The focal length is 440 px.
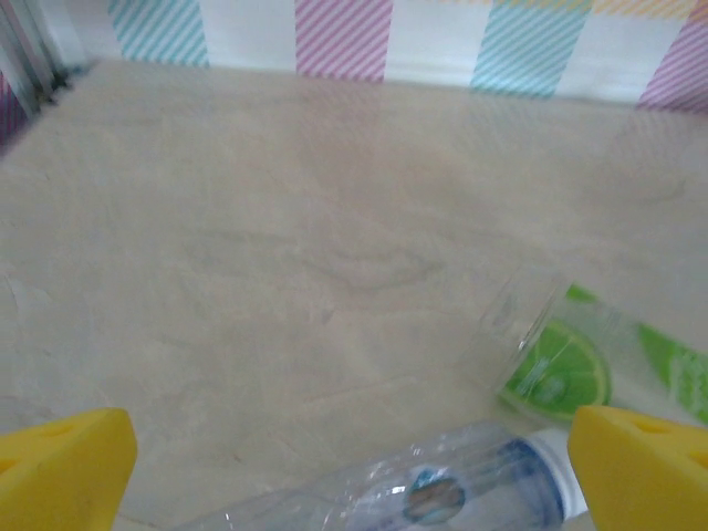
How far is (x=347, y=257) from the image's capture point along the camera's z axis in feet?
0.921

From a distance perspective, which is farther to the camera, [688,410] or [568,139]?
[568,139]

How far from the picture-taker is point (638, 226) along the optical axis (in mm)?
318

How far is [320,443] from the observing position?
204 mm

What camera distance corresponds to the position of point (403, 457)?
0.663 ft

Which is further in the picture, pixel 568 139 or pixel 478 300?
pixel 568 139

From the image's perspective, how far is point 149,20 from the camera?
15.89 inches

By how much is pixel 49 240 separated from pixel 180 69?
0.236 metres

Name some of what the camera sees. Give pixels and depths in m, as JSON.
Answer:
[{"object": "lime-labelled bottle", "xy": [575, 360], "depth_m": 0.178}, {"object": "white cap", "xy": [561, 469], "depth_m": 0.161}]

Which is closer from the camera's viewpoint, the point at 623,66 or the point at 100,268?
the point at 100,268

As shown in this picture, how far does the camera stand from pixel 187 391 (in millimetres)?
217

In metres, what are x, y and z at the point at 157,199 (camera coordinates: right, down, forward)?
(-0.134, -0.047, 0.304)

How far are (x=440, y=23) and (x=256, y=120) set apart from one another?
191mm

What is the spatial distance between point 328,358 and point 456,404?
7.0 centimetres

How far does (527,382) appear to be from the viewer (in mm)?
190

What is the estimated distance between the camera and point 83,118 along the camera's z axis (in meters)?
0.362

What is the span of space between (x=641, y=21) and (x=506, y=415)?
38.6 cm

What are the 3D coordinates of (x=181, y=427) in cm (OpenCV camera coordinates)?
(-7.9, 7.6, 20.5)
